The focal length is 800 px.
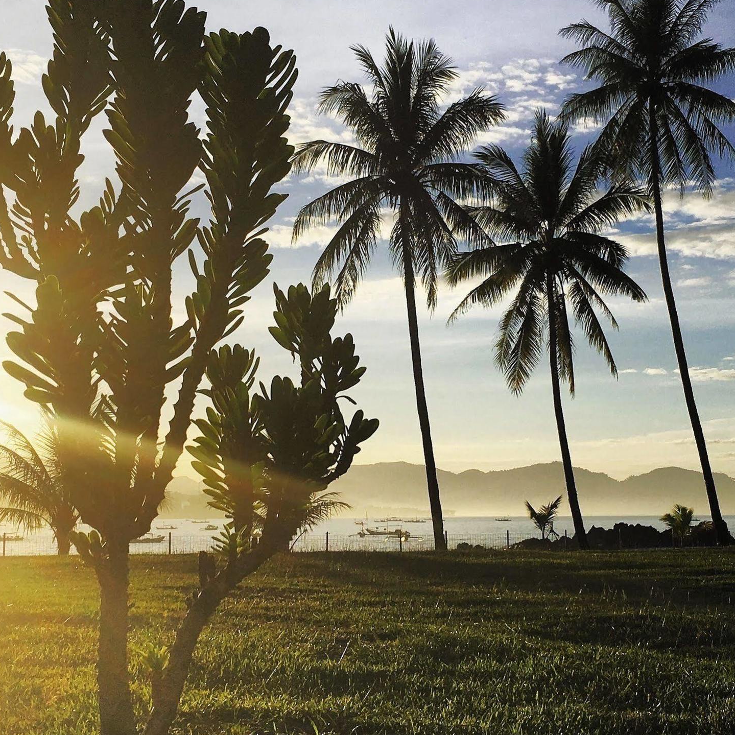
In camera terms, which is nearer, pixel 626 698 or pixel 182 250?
pixel 182 250

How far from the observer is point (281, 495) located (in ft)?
15.9

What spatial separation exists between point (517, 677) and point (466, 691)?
875mm

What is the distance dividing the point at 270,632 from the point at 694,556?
15.1 meters

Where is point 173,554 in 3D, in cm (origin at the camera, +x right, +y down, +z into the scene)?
(-575, 556, 2373)

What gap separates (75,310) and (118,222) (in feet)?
2.42

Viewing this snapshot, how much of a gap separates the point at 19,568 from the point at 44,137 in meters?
17.3

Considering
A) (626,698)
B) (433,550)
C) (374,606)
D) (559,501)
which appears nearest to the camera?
(626,698)

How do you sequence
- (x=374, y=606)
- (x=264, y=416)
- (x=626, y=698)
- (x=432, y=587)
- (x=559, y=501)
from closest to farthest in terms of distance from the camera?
1. (x=264, y=416)
2. (x=626, y=698)
3. (x=374, y=606)
4. (x=432, y=587)
5. (x=559, y=501)

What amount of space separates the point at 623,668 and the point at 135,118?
23.7 ft

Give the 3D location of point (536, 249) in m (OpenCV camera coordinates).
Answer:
(6.17, -4.34, 29.43)

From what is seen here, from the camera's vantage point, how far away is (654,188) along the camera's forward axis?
87.8 ft

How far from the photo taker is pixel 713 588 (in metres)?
15.7

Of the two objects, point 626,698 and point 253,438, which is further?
point 626,698

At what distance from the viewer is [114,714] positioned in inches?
191

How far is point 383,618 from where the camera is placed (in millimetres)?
11899

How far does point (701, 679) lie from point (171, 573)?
1281 cm

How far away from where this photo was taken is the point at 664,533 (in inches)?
1366

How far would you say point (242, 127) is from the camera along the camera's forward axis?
17.4 ft

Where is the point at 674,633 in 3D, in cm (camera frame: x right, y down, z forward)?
(414, 359, 1098)

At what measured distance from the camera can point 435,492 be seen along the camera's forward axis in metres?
26.2

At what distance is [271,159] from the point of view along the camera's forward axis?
209 inches

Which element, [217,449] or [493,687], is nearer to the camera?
[217,449]
